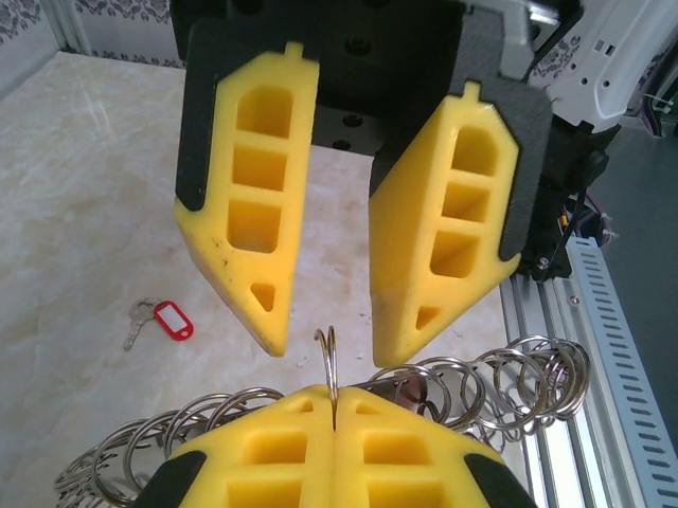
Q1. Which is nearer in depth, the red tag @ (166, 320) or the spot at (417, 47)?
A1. The spot at (417, 47).

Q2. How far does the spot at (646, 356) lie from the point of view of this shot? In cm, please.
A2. 41.0 centimeters.

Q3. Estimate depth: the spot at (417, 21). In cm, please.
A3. 9.7 centimeters.

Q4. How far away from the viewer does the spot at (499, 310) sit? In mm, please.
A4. 433 millimeters.

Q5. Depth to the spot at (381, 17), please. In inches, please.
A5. 3.8 inches.

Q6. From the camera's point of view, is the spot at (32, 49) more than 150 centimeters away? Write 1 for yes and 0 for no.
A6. 0

